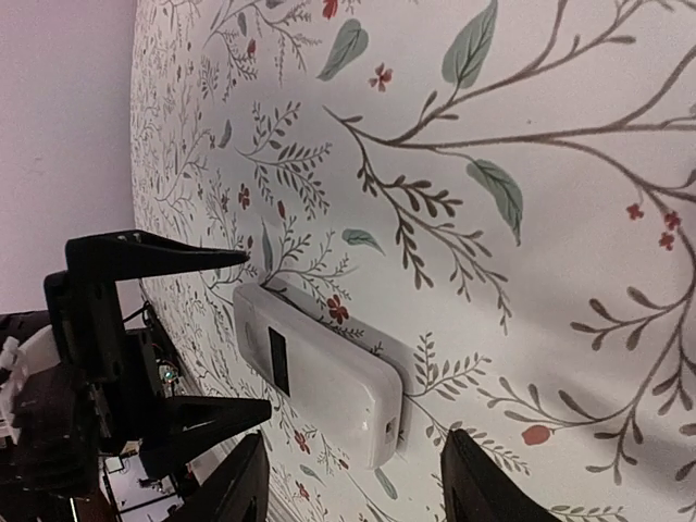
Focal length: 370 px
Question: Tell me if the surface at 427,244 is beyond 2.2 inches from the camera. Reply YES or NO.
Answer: YES

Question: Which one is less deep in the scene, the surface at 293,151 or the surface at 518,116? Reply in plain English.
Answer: Checking the surface at 293,151 against the surface at 518,116, the one with less depth is the surface at 518,116.

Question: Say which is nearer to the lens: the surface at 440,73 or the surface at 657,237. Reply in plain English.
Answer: Comparing the surface at 440,73 with the surface at 657,237, the nearer to the camera is the surface at 657,237.

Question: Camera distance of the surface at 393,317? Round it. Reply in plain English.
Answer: The image puts the surface at 393,317 at a depth of 6 inches.

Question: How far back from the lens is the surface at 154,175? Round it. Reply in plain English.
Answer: Relative to the camera, the surface at 154,175 sits at a depth of 18 inches.

